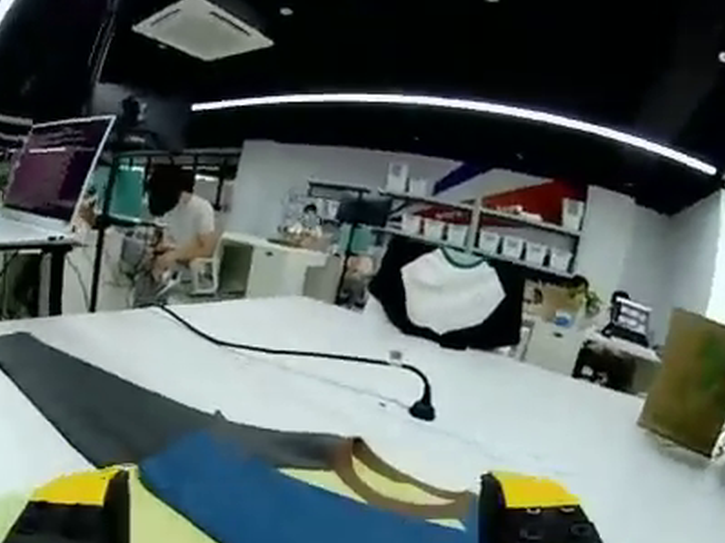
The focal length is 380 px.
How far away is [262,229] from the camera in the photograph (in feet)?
20.637

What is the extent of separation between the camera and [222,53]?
3061 millimetres

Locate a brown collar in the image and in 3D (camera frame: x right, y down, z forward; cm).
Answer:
(400, 487), at (3.9, 18.6, 29.5)

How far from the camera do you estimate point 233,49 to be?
9.767ft

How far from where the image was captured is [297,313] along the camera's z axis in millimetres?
938

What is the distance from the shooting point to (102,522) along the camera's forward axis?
0.057m

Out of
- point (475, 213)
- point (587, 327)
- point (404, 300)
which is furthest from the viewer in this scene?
point (475, 213)

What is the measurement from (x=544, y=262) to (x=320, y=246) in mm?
2846

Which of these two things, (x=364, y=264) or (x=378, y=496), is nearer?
(x=378, y=496)

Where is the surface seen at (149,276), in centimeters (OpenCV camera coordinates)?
(-120.6, 1.4, 195.3)

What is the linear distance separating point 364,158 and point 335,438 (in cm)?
580.4

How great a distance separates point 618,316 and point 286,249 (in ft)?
10.043

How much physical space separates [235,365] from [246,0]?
2940 millimetres

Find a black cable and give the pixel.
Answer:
(291, 353)

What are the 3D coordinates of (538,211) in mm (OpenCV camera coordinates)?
(2392, -832, 4760)

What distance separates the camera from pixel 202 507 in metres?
0.208

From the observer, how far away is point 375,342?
2.732ft

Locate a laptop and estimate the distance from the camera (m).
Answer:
(55,169), 0.581 m

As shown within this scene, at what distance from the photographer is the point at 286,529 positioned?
0.213m

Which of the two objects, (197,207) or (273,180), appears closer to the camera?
(197,207)
